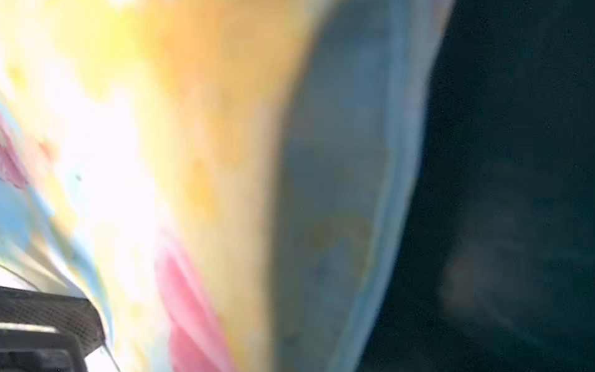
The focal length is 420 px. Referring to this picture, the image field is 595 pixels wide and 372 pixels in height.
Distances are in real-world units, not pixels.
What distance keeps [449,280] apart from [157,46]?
0.157 feet

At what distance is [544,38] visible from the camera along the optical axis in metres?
0.050

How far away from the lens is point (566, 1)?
4.9 centimetres

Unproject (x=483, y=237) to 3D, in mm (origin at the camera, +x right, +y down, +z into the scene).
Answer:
(22, 6, 59)

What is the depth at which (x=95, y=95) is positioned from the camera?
55 millimetres

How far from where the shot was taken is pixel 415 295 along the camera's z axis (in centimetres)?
6.6

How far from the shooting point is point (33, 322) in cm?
11.0

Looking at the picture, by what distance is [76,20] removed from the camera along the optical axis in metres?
0.051

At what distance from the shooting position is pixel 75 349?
9.8cm

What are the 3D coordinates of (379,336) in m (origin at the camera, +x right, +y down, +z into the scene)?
(0.013, 0.023, 0.071)

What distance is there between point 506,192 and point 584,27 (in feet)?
0.055

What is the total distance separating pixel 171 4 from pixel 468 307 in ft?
0.172

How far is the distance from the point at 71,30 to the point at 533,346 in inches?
2.77

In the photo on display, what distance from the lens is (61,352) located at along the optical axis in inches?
3.76

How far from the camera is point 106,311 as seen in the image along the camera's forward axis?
10.5 centimetres

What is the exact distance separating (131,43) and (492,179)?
0.045m

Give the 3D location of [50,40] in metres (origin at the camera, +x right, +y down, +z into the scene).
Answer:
(-0.035, -0.019, 0.055)
